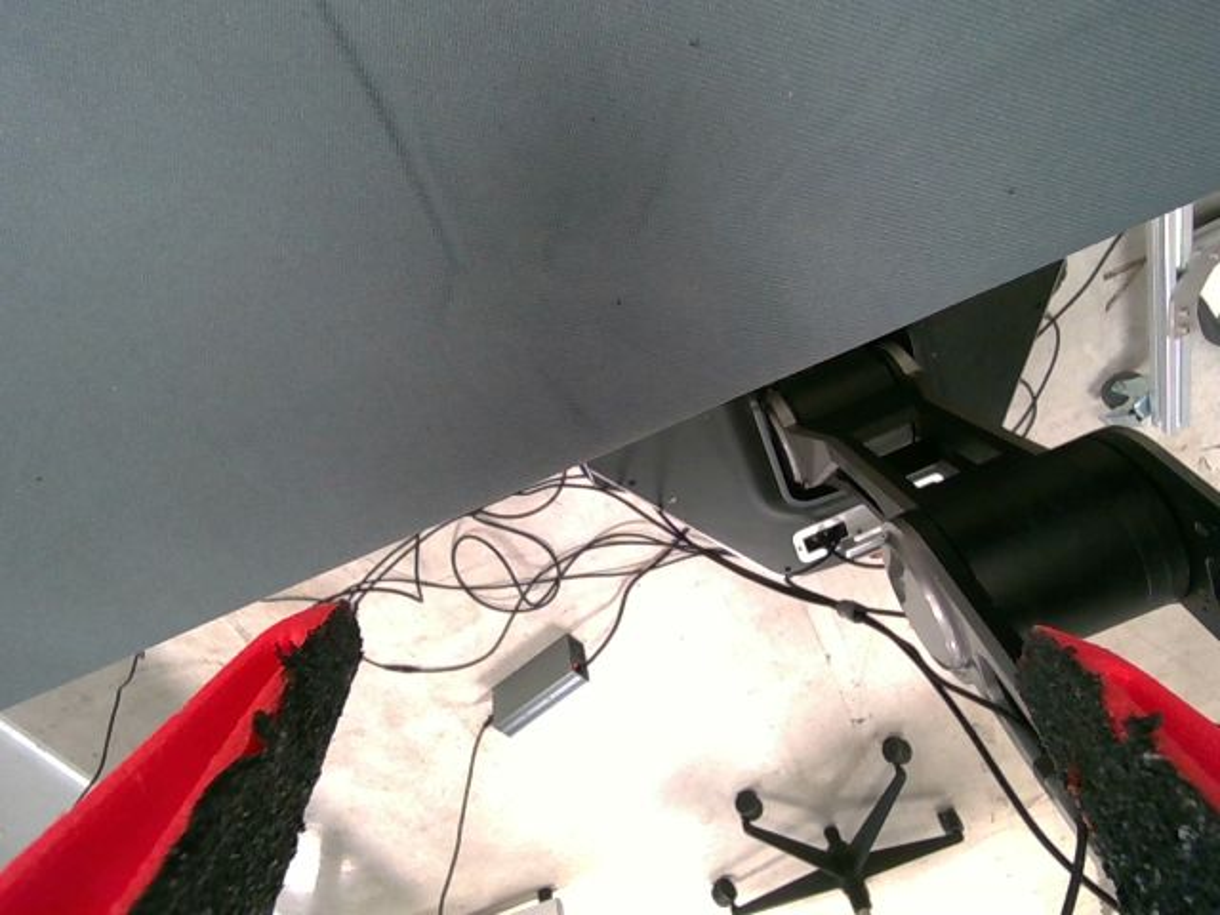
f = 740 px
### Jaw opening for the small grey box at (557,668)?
I'd put it at 0.3 ft.

